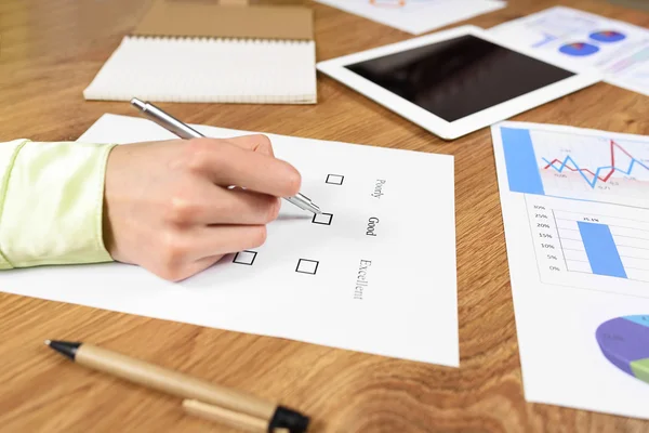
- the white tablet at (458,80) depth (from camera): 80.3 cm.
